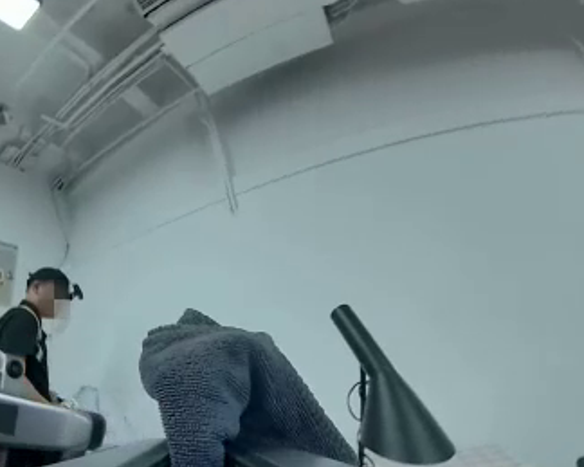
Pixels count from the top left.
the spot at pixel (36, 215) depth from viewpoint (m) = 1.86
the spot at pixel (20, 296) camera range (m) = 1.48
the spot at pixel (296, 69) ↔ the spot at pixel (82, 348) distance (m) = 2.68
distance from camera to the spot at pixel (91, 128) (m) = 2.02
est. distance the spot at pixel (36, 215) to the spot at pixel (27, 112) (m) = 0.96
